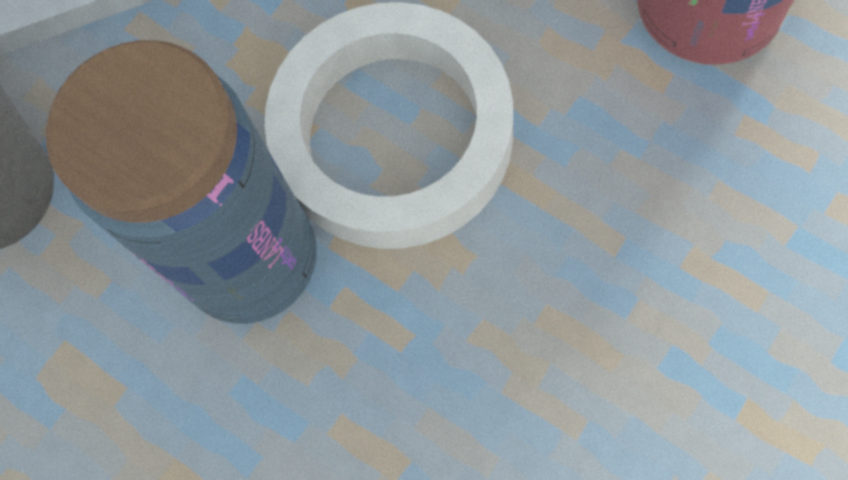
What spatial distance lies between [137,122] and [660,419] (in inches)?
9.29

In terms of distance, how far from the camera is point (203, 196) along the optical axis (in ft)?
1.027

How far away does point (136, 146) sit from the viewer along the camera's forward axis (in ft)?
1.006

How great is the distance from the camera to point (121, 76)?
1.030 ft

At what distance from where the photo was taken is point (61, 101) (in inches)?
12.32

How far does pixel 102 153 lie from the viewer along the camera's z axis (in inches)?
12.07

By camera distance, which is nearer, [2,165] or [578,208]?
[2,165]

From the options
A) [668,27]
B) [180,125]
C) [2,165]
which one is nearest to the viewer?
[180,125]

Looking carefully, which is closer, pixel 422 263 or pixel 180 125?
pixel 180 125

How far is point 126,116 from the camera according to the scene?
31.0cm

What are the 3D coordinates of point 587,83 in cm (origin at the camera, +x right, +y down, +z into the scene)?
(7.3, -7.0, 46.2)

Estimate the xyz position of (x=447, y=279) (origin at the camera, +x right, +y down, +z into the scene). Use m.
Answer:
(0.010, 0.017, 0.439)

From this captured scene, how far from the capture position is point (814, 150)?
44.4 centimetres

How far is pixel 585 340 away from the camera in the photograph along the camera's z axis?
0.427 metres

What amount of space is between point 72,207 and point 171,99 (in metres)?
0.175

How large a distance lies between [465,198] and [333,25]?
100 millimetres

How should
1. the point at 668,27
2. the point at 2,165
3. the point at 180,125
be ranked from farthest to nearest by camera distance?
the point at 668,27 > the point at 2,165 > the point at 180,125

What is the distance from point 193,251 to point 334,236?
0.117m

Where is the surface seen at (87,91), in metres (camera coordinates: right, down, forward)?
(-0.102, -0.045, 0.313)

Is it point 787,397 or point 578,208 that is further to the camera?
point 578,208

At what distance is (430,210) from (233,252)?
0.099 meters

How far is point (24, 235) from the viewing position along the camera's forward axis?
1.504 ft

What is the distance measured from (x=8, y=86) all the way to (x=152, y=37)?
0.071 meters
